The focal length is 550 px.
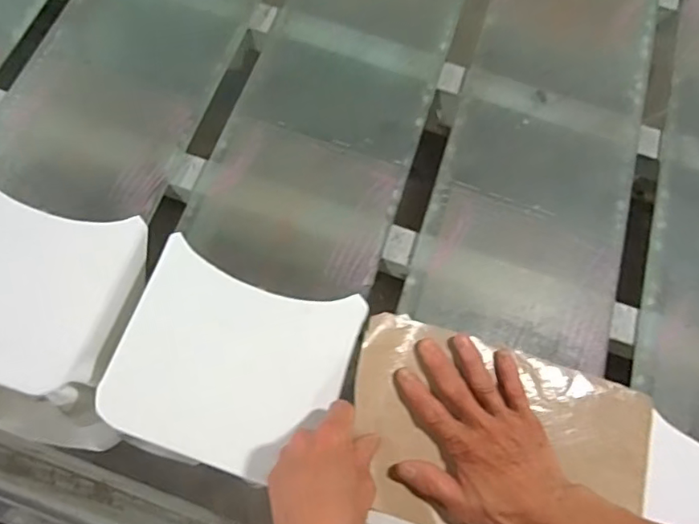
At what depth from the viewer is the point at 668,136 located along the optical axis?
24.83 inches

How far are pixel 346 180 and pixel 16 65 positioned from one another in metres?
0.387

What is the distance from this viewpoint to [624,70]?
0.657 metres

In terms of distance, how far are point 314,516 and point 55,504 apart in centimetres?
22.5

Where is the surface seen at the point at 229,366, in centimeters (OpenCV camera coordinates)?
(-11.1, 9.5, 49.7)

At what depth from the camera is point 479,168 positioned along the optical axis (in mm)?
590

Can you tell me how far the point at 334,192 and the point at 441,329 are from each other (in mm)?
172

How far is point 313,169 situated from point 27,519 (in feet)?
1.282

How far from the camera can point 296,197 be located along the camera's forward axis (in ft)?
1.796

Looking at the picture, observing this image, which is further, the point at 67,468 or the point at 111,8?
the point at 111,8

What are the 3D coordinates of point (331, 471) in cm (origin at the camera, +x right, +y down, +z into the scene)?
(-1.4, 15.1, 39.9)

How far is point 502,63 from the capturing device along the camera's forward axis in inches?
25.49

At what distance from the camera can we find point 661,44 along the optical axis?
2.207ft

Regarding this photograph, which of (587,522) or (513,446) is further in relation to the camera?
(513,446)

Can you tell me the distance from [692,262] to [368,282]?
13.15 inches

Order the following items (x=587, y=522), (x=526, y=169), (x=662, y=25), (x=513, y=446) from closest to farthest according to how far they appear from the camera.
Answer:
1. (x=587, y=522)
2. (x=513, y=446)
3. (x=526, y=169)
4. (x=662, y=25)

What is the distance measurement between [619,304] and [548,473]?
0.199 meters

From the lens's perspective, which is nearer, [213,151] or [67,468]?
[67,468]

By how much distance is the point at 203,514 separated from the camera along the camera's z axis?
455 millimetres

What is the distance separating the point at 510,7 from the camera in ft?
2.212

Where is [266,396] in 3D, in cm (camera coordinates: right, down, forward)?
(-7.6, 12.1, 49.1)

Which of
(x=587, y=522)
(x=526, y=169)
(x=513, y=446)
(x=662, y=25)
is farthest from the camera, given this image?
(x=662, y=25)

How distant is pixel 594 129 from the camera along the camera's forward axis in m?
0.621
